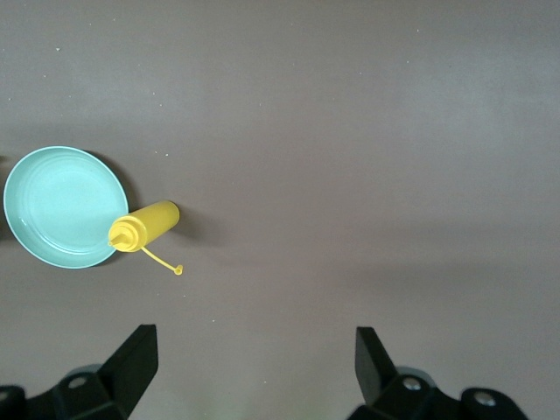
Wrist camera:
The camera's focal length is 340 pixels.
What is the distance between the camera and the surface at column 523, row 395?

61.4cm.

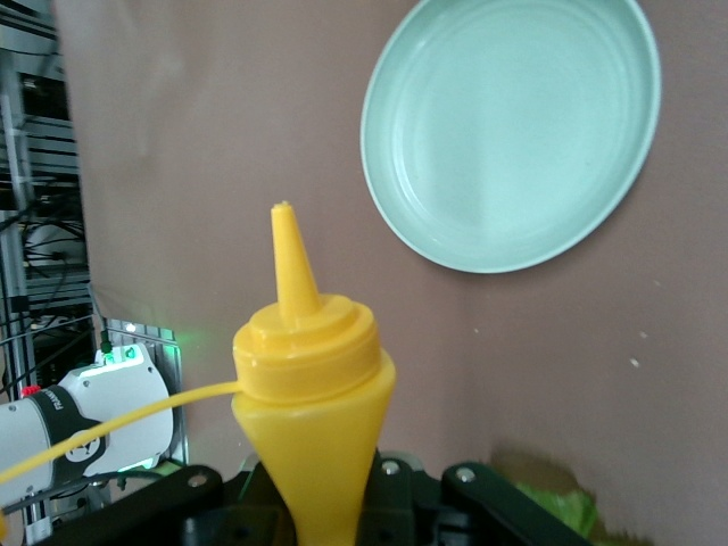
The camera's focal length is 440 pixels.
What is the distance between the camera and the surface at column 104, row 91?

65.4cm.

